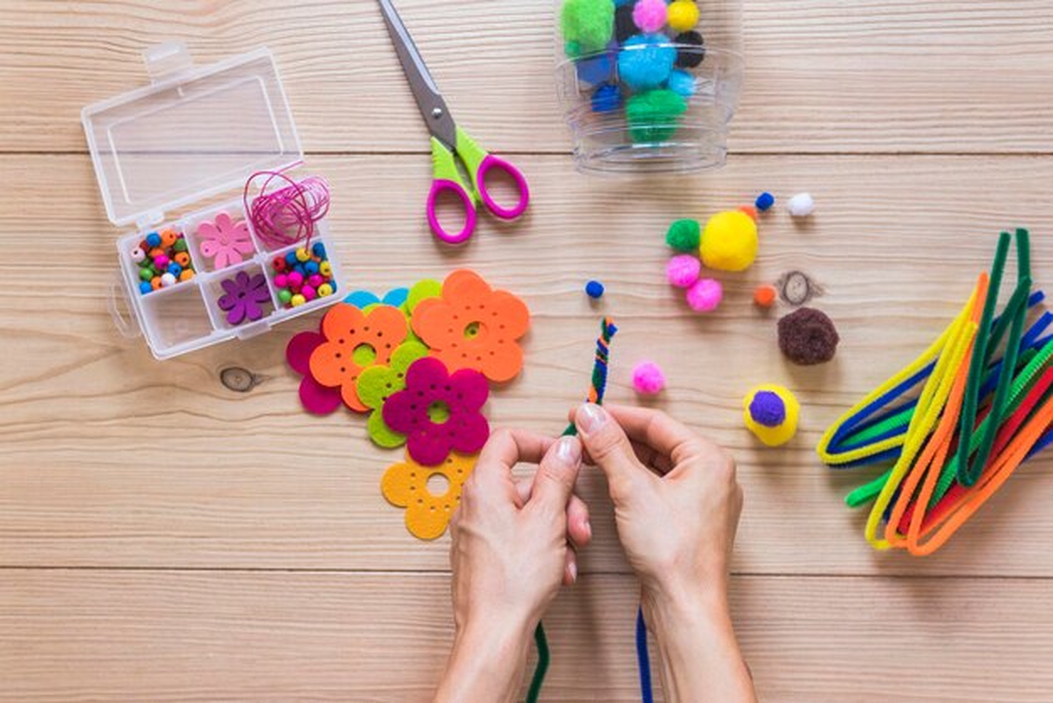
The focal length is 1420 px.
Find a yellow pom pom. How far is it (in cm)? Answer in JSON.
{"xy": [729, 241], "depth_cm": 86.7}
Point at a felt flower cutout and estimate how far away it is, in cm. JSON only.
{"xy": [473, 327], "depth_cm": 89.3}
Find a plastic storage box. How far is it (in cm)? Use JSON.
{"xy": [197, 169], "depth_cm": 89.4}
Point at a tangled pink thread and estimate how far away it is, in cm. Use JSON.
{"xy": [286, 209], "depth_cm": 87.4}
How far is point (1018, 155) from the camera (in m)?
0.885
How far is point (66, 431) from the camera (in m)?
0.901
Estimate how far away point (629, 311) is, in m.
0.892
